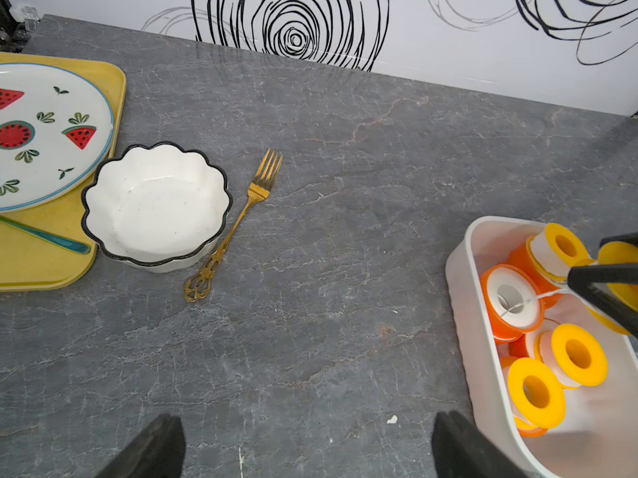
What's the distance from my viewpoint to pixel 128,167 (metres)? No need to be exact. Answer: Roughly 0.35 m from the viewpoint.
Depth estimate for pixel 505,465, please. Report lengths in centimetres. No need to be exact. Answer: Looks like 7 cm.
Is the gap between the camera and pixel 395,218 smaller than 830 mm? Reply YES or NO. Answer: YES
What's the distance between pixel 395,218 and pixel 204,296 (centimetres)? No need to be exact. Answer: Roughly 26 cm.
